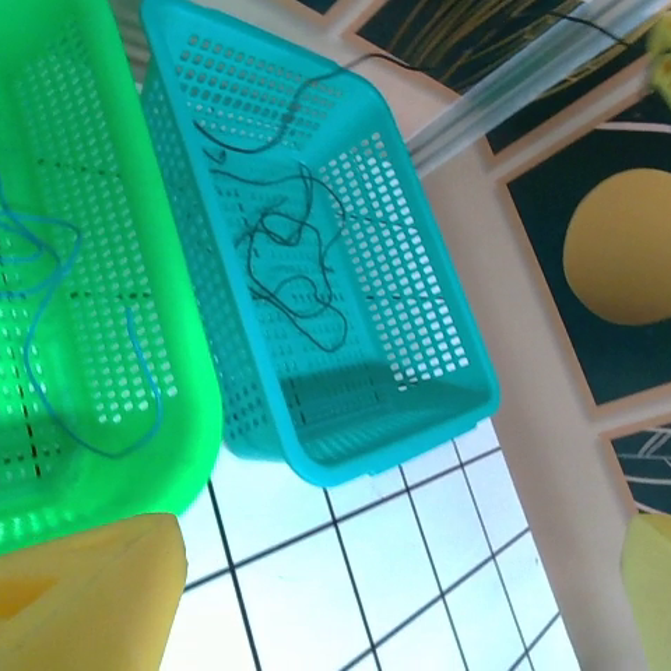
Prompt: How far to go forward till I'm level with the green basket at pixel (45, 108)?
(A) 16cm
(B) 31cm
Response: B

Prompt: How far left or right of the fingertips is the green basket at pixel (45, 108)?
(A) right 23cm
(B) left 23cm
Response: B

